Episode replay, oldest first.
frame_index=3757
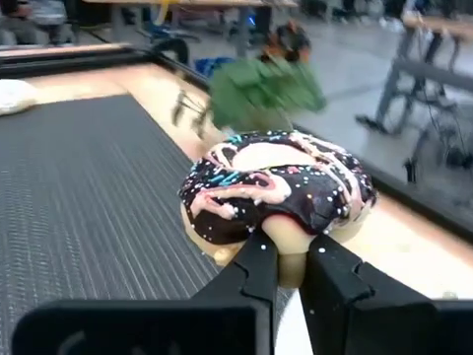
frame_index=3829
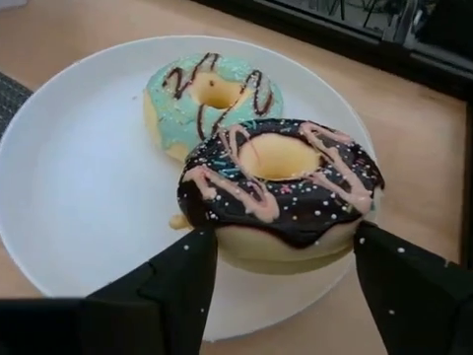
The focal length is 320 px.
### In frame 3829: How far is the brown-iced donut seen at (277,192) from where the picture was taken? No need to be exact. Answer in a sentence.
It's about 101 mm away.

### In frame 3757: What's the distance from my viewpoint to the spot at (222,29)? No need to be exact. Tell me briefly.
4511 mm or so.

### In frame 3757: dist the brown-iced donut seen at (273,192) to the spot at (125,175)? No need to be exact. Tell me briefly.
297 mm or so.

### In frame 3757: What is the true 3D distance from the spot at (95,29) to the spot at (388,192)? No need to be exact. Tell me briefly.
Somewhere around 3327 mm.

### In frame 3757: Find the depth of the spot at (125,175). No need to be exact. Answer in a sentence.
Its depth is about 362 mm.

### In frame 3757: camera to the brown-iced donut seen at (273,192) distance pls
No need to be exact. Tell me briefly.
Maybe 96 mm.

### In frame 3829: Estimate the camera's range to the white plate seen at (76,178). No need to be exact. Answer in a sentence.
I'd estimate 173 mm.

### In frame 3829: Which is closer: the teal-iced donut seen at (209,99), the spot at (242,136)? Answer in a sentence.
The spot at (242,136) is closer.

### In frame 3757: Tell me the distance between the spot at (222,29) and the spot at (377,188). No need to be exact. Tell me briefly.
Somewhere around 4646 mm.

